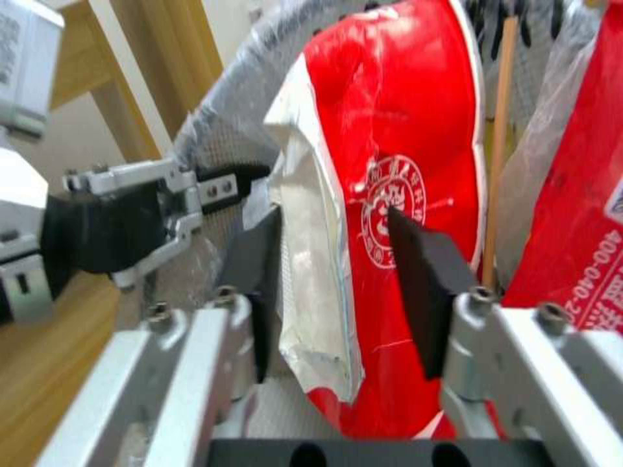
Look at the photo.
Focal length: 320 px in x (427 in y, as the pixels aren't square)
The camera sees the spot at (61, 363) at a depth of 62 cm.
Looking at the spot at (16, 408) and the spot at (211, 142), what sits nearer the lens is the spot at (211, 142).
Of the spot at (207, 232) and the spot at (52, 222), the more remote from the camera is the spot at (207, 232).
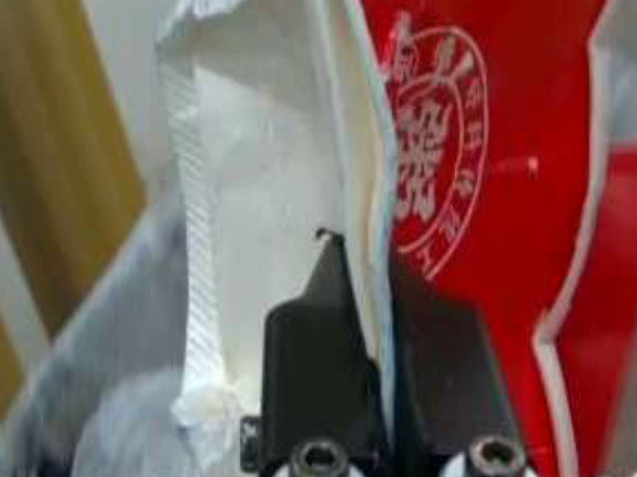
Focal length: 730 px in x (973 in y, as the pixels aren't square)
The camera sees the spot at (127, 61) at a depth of 133 cm.
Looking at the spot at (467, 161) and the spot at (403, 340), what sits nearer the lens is the spot at (403, 340).
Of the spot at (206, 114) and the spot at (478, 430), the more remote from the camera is the spot at (206, 114).
